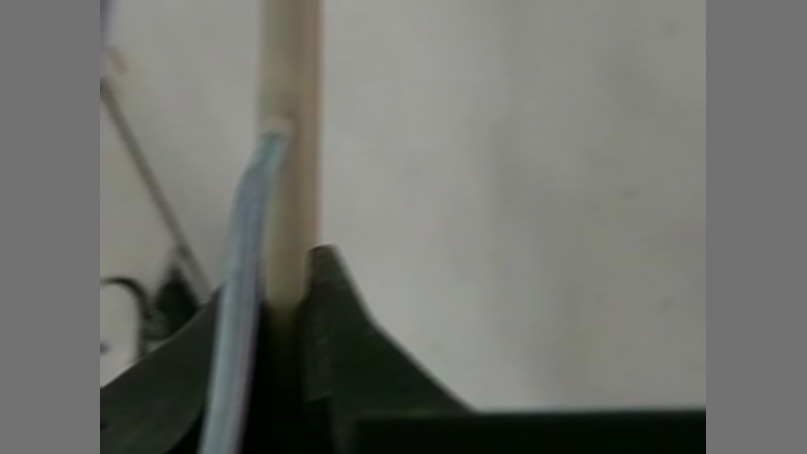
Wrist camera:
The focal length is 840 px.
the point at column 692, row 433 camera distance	36 millimetres.
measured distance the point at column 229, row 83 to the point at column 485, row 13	174 millimetres.
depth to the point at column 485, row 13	269 millimetres.
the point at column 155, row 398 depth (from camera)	83 millimetres.
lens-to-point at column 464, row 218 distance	289 millimetres.
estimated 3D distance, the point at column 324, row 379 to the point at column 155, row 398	18 millimetres.
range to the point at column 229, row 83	402 millimetres.
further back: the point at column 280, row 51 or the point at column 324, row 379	The point at column 280, row 51.
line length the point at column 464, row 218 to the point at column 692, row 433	253 millimetres.
